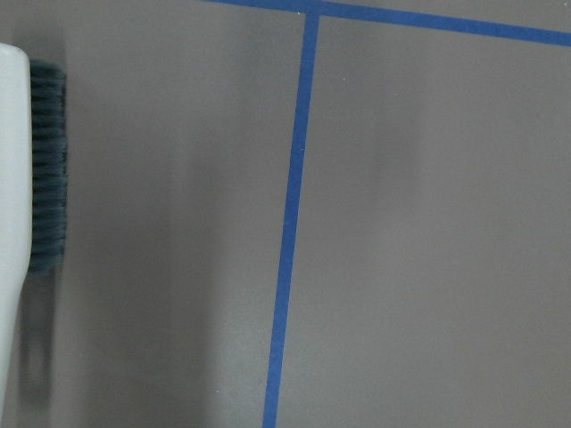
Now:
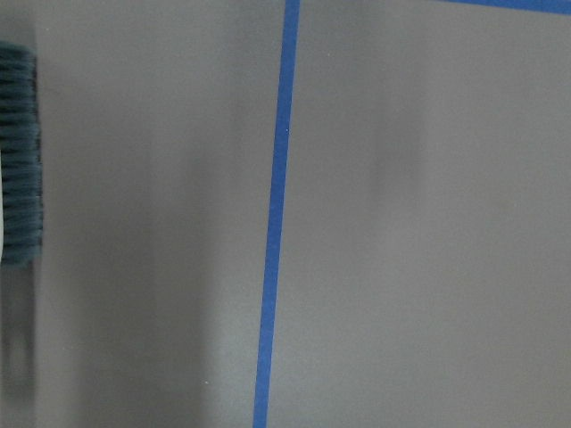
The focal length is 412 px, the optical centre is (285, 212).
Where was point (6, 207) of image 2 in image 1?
[35, 217]
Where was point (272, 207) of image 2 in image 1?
[286, 222]
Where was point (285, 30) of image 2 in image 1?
[303, 56]
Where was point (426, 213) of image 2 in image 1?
[433, 232]
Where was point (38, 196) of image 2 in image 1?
[63, 207]
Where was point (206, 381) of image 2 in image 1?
[217, 390]
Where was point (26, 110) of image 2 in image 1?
[55, 124]
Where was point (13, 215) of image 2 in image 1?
[39, 225]
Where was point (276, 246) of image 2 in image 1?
[289, 260]
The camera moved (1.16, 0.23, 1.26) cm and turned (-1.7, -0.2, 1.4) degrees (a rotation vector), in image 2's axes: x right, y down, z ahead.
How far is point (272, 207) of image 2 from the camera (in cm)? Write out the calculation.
Same point in image 1: (286, 222)
Lens distortion: small
Without the rotation = (286, 222) rotated by (1.7, 0.2, -1.4) degrees = (288, 210)
Parallax in x = 288 - 272 = 16 px
Pixels from centre = 288 - 285 = 3 px
Depth = (focal length * move right - pixels from centre * move ahead) / parallax = (412 * 1.16 - 3 * 1.26) / 16 = (477.92 - 3.78) / 16 = 474.14 / 16 = 29.6 cm
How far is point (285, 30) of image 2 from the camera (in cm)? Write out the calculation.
Same point in image 1: (303, 56)
Lens distortion: small
Without the rotation = (303, 56) rotated by (1.7, 0.2, -1.4) degrees = (301, 41)
Parallax in x = 301 - 285 = 16 px
Pixels from centre = 301 - 285 = 16 px
Depth = (focal length * move right - pixels from centre * move ahead) / parallax = (412 * 1.16 - 16 * 1.26) / 16 = (477.92 - 20.16) / 16 = 457.76 / 16 = 28.6 cm
